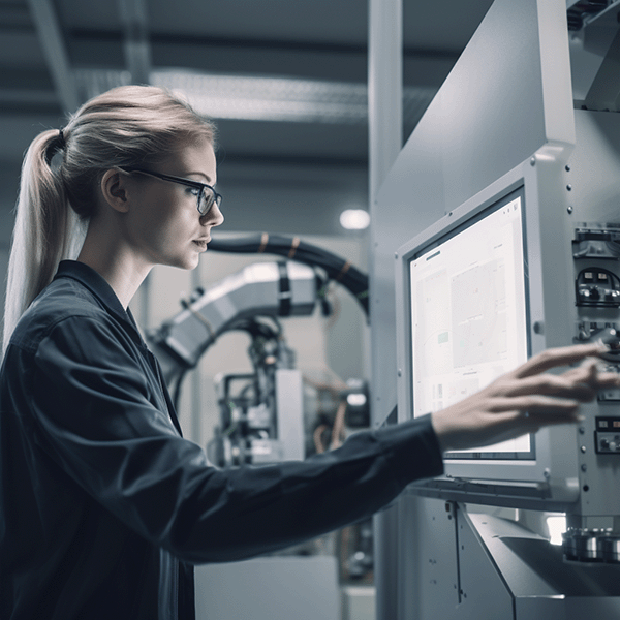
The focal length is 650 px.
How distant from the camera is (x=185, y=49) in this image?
10.9 feet

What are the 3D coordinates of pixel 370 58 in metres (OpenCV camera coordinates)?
(0.18, -0.76, 1.96)

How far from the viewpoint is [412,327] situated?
1.19 meters

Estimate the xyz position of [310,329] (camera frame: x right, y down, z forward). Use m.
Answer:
(0.00, 0.12, 3.99)

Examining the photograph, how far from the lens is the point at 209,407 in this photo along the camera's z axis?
376cm

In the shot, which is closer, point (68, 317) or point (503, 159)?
point (68, 317)

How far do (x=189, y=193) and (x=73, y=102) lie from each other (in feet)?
9.64

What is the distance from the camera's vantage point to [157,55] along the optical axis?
3.36 meters

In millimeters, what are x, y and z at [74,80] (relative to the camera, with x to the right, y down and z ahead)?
(-1230, -1203, 3383)

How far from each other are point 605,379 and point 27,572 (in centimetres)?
64

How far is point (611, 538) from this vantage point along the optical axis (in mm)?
809

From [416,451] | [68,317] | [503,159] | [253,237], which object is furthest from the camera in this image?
[253,237]

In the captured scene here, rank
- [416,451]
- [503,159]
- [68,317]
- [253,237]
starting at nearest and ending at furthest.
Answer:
[416,451] < [68,317] < [503,159] < [253,237]

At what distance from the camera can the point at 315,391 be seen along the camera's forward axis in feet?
10.5

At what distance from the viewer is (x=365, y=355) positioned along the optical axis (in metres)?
4.00

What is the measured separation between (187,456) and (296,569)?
86.7 inches

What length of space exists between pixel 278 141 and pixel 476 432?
3.77 m

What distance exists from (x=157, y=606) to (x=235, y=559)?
8.7 inches

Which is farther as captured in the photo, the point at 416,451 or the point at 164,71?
the point at 164,71

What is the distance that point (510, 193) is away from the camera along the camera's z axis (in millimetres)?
856

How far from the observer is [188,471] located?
605 mm

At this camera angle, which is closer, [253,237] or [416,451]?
[416,451]

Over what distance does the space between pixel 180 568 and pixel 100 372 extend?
370 millimetres
